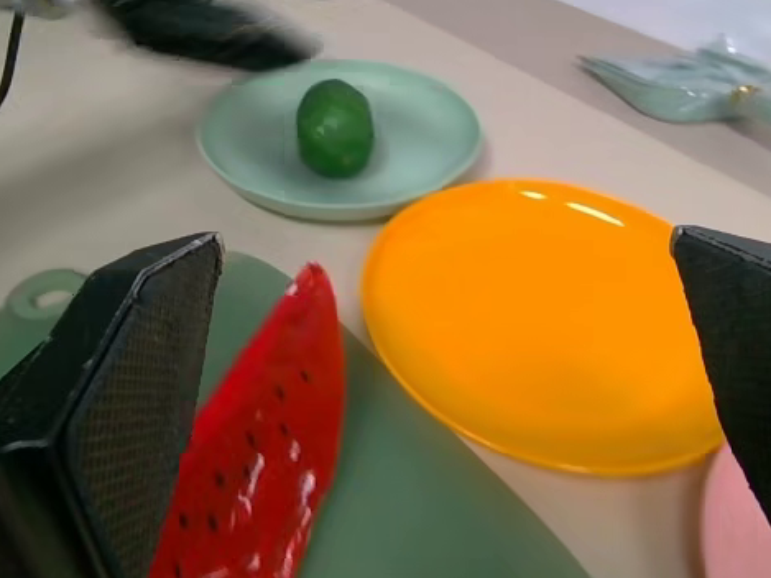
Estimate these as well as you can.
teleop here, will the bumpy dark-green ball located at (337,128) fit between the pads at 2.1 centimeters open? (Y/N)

N

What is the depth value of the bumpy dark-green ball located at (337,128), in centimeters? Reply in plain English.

Along the camera's viewing axis, the bumpy dark-green ball located at (337,128) is 41.5 centimeters out.

